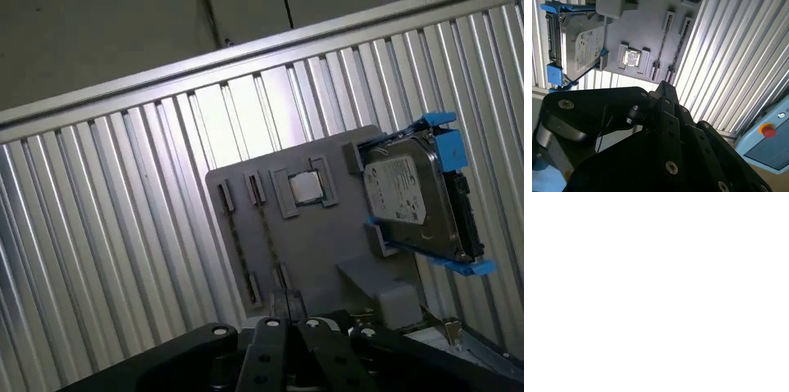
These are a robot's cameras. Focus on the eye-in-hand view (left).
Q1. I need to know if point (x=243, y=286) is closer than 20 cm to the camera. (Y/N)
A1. N

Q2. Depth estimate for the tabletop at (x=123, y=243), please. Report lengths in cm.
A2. The tabletop at (x=123, y=243) sits about 37 cm away.

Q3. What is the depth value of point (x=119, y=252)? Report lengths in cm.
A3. Roughly 37 cm from the viewpoint.

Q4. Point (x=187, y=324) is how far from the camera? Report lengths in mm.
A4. Its depth is about 378 mm.

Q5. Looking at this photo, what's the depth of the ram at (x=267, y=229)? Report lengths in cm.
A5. Depth: 37 cm.

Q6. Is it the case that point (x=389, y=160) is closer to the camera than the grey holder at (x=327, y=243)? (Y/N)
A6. Y

